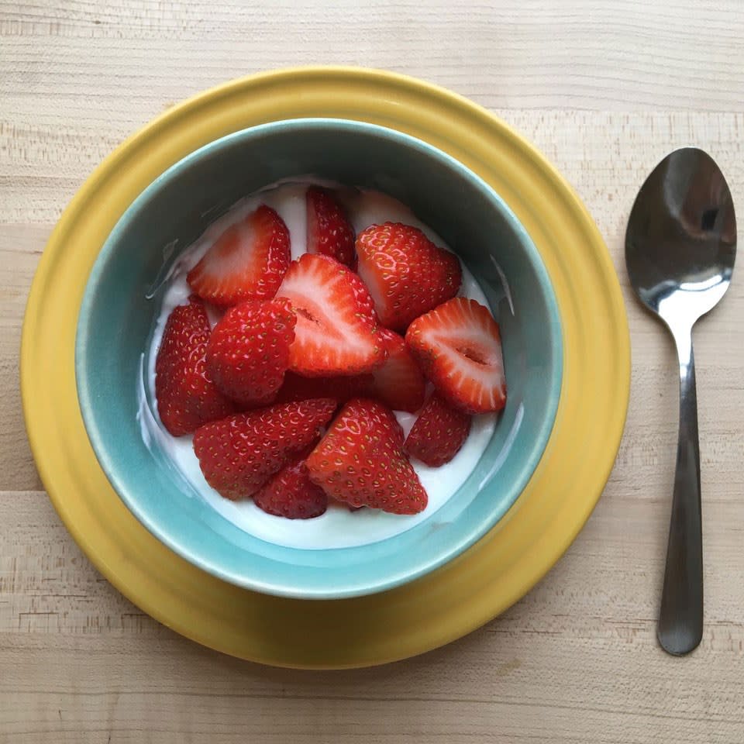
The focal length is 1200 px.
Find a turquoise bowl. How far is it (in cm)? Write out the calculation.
Location: (137, 312)
Endpoints: (79, 394), (556, 304)
Apparent span = √((556 - 79)² + (394 - 304)²) = 485 px
Physical span ≈ 13.8 cm
Depth = focal length × physical span / apparent span = 1200 × 13.8 / 485 = 34.1 cm
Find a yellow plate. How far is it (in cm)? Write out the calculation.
Location: (430, 593)
Endpoints: (58, 504), (611, 267)
Apparent span = √((611 - 58)² + (504 - 267)²) = 602 px
Physical span ≈ 18.1 cm
Depth = focal length × physical span / apparent span = 1200 × 18.1 / 602 = 36.1 cm
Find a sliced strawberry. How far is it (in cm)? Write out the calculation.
Location: (257, 444)
Endpoints: (201, 470), (335, 405)
Apparent span = √((335 - 201)² + (470 - 405)²) = 149 px
Physical span ≈ 4.3 cm
Depth = focal length × physical span / apparent span = 1200 × 4.3 / 149 = 34.6 cm
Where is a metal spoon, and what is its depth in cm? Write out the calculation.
Location: (683, 294)
Endpoints: (683, 151), (683, 651)
Apparent span = 651 - 151 = 500 px
Physical span ≈ 15.8 cm
Depth = focal length × physical span / apparent span = 1200 × 15.8 / 500 = 37.9 cm
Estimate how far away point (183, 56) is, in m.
0.384
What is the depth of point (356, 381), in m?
0.358
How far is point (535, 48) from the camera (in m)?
0.388
